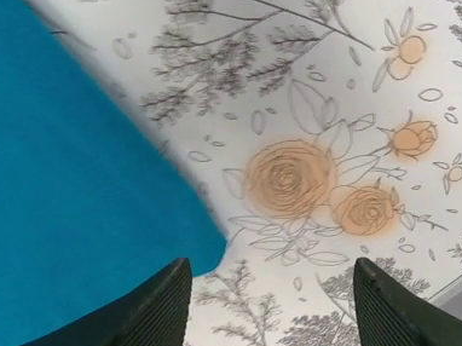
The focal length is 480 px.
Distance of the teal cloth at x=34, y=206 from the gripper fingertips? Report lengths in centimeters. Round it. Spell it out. Eleven centimetres
